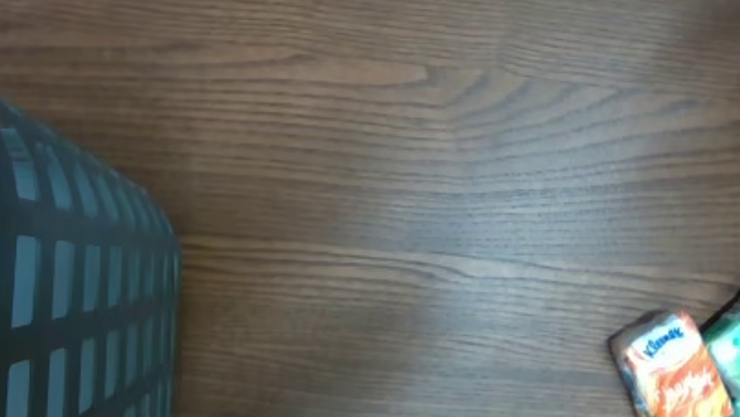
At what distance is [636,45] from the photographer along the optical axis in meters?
0.399

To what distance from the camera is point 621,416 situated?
37.5 cm

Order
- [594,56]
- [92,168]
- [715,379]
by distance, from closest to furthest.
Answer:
[92,168] < [715,379] < [594,56]

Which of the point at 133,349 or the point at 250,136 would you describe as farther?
the point at 250,136

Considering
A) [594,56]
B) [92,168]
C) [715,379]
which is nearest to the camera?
[92,168]

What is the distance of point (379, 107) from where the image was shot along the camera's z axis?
0.401 metres

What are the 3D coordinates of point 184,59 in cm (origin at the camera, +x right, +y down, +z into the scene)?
(-11.6, -9.4, 40.8)

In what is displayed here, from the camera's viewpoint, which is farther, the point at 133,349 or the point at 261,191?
the point at 261,191

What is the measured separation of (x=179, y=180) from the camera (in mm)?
400

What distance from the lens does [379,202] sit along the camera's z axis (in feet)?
1.294

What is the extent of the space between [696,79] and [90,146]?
404 millimetres

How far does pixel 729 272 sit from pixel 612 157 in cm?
11.5

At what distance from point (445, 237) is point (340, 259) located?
0.070m

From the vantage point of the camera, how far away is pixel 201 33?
409 millimetres

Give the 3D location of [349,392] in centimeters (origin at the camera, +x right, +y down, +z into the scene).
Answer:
(-1.2, 11.9, 38.4)

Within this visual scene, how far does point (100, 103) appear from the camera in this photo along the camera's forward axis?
40.7 cm

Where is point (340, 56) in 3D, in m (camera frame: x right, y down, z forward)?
(-0.017, -0.099, 0.405)

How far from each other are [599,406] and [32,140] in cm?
34.6

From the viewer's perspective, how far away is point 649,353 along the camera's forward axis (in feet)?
1.152

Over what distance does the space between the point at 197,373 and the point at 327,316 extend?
0.089 m

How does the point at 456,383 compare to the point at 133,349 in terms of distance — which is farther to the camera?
the point at 456,383

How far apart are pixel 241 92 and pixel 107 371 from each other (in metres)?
0.210

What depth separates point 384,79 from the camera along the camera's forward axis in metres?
0.403
